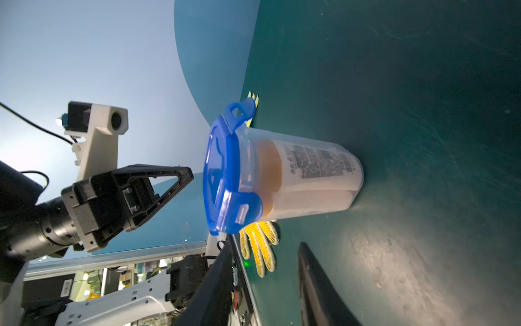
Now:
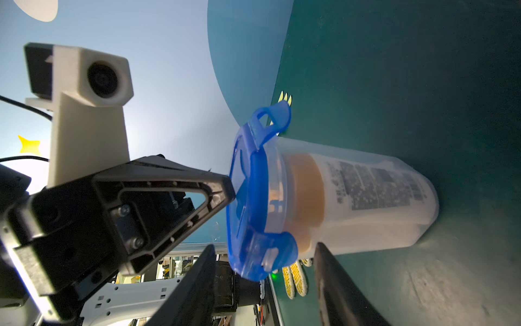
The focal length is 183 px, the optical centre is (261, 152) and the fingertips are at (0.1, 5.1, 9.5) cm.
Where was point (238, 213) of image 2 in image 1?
[214, 185]
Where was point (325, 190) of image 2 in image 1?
[282, 164]
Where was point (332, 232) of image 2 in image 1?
[289, 196]
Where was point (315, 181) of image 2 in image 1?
[274, 158]
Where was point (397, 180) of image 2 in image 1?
[335, 158]
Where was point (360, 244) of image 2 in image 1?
[309, 205]
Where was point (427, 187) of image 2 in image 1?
[356, 163]
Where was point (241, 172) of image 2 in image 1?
[218, 153]
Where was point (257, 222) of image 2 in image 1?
[233, 186]
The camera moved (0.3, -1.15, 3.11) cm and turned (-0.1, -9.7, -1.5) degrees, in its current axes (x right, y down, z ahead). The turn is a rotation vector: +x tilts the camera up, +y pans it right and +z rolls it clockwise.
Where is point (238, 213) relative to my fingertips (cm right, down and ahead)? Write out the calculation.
Match in image 1: (214, 185)
Lens distortion: small
Corrected for the turn = (214, 185) rotated by (0.1, 9.7, 1.5) degrees = (245, 183)
Shift in y = 183 - 213 = -30 px
Pixels from centre = 183 - 152 = 31 px
Depth = (focal length * move down - pixels from centre * move ahead) / shift = (183 * (-1.15) - 31 * 3.11) / (-30) = (-210.45 - 96.41) / (-30) = -306.86 / (-30) = 10.2 cm
Right of the camera: about -1.3 cm
Down from the camera: about 3.2 cm
From the fingertips = (right, down, depth) - fingertips = (-1.3, 3.2, 10.2) - (0.1, 5.1, 9.5) = (-1.4, -1.9, 0.7) cm
Between the fingers? maybe
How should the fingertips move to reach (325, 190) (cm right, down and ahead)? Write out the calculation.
Match in image 1: (282, 164)
Lens distortion: small
Corrected for the turn = (282, 164) rotated by (0.1, 9.7, 1.5) degrees = (314, 165)
Shift in y = 165 - 190 = -25 px
Pixels from centre = 165 - 152 = 13 px
Depth = (focal length * move down - pixels from centre * move ahead) / shift = (183 * (-1.15) - 13 * 3.11) / (-25) = (-210.45 - 40.43) / (-25) = -250.88 / (-25) = 10.0 cm
Right of the camera = (x - centre x) * depth / focal length = (325 - 261) * 10.0 / 183 = 3.5 cm
Down from the camera = (y - centre y) * depth / focal length = (190 - 152) * 10.0 / 183 = 2.1 cm
From the fingertips = (right, down, depth) - fingertips = (3.5, 2.1, 10.0) - (0.1, 5.1, 9.5) = (3.4, -3.0, 0.5) cm
Between the fingers? no
